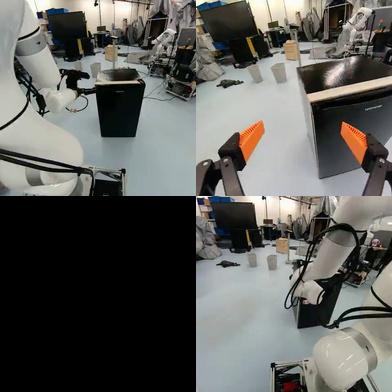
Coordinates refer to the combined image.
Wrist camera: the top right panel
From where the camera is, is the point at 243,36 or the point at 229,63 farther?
the point at 229,63

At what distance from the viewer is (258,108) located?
1728mm

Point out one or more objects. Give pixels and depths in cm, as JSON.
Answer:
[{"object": "pale strip", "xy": [359, 88], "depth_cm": 34.6}, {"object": "wooden box", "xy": [290, 50], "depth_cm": 353.5}]

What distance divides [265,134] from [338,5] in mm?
5431

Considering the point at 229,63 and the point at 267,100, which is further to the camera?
the point at 229,63

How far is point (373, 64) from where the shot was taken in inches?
19.37

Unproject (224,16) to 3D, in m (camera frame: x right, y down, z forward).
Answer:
(-2.020, -2.350, 3.048)

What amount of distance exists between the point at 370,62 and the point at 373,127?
0.357 metres

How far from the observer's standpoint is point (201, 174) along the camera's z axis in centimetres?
9.1

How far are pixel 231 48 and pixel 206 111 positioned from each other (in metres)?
2.790

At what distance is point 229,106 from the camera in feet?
6.429

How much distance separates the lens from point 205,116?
1810 mm

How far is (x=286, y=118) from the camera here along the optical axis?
1.398 m

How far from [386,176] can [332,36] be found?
21.475ft

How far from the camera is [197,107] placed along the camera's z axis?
2.159 metres

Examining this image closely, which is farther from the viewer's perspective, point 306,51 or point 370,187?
point 306,51

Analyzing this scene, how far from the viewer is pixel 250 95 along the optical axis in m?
2.147

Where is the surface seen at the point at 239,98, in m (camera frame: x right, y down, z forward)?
(-1.109, 0.010, 2.137)
